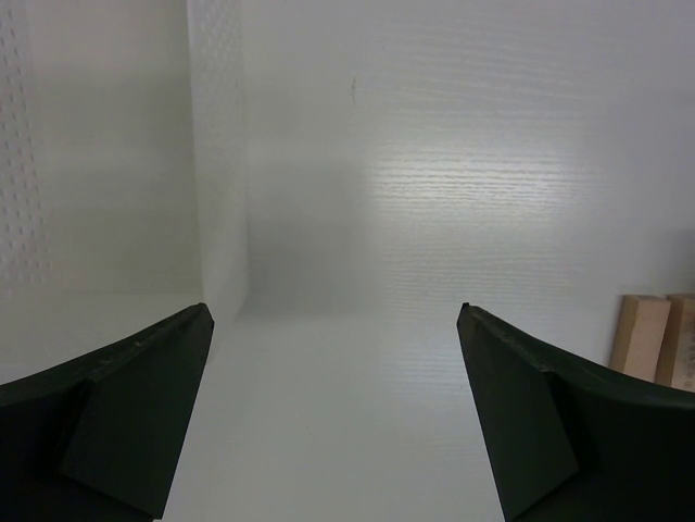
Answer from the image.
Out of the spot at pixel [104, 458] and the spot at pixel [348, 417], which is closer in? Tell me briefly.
Going with the spot at pixel [104, 458].
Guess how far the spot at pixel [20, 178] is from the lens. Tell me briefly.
0.249 meters, roughly.
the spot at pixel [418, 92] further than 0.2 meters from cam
yes
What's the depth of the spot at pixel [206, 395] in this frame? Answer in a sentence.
The depth is 0.295 meters.
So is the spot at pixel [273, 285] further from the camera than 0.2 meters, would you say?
yes
